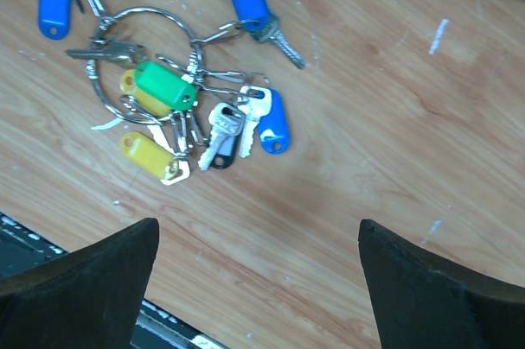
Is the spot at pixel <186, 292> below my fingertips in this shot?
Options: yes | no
yes
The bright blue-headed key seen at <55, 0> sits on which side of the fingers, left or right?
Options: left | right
left
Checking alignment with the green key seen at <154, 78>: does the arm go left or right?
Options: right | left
left
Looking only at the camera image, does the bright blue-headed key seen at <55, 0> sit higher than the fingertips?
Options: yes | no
yes
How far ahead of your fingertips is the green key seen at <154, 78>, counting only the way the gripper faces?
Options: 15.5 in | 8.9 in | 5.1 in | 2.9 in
5.1 in
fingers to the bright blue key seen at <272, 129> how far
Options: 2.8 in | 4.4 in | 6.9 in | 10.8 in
4.4 in
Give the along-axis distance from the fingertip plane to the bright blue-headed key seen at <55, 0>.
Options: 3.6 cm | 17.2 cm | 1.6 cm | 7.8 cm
17.2 cm
